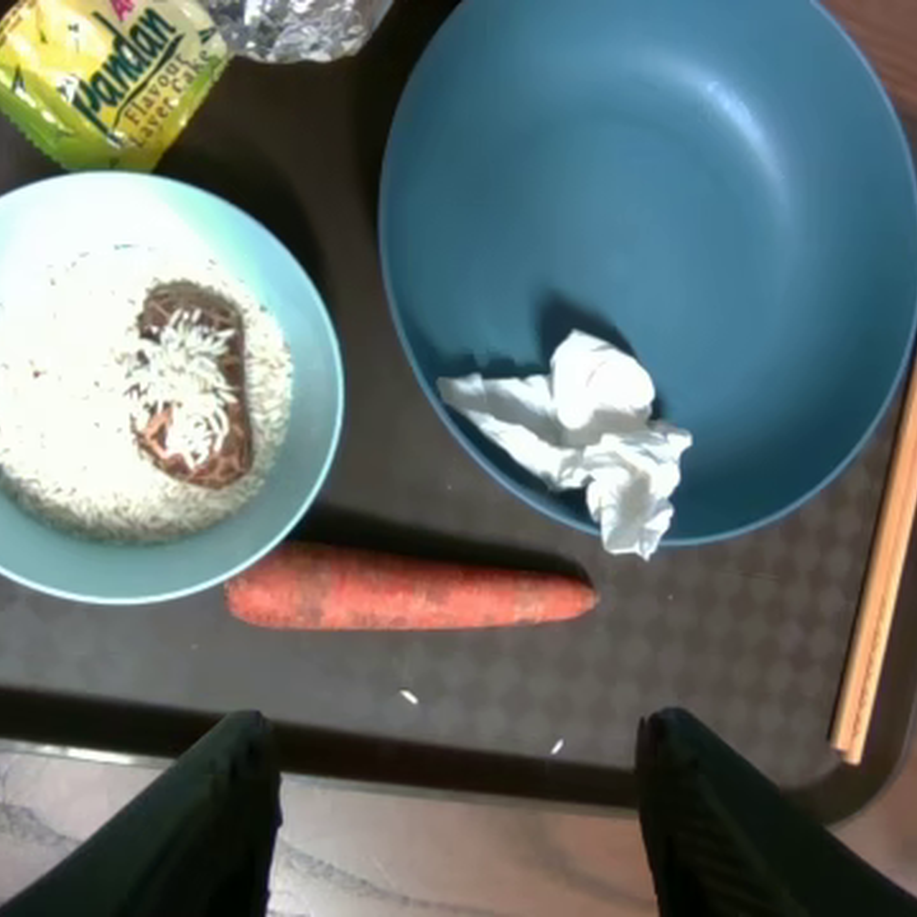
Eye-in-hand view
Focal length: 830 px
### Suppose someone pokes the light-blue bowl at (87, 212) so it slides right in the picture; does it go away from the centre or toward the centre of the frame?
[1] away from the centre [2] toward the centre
2

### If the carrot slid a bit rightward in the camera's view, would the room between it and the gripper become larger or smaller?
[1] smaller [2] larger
1

